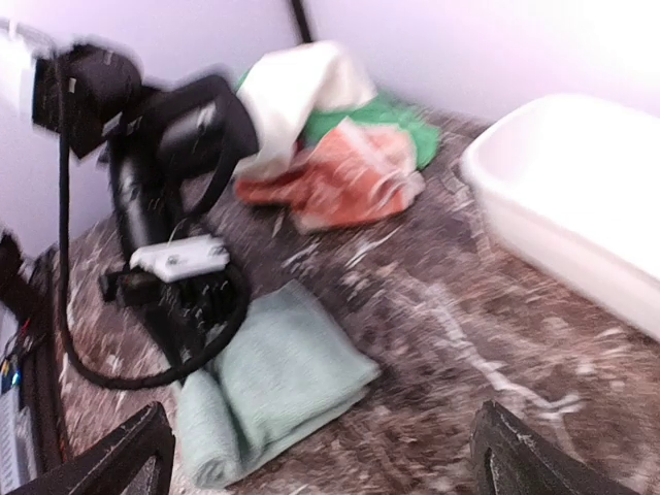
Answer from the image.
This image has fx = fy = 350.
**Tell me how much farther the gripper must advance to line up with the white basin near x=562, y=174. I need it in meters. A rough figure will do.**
Around 0.29 m forward.

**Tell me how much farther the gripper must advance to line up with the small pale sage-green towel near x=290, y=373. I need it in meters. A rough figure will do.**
Around 0.11 m forward.

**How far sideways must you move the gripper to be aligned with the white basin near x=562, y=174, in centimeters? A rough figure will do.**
I'd say 29 cm to the right.

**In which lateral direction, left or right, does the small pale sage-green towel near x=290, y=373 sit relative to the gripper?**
That's left.

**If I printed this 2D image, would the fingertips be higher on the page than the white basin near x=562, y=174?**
No.

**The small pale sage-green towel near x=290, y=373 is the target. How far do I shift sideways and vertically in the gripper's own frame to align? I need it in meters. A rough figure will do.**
Shift 0.02 m to the left and 0.10 m down.

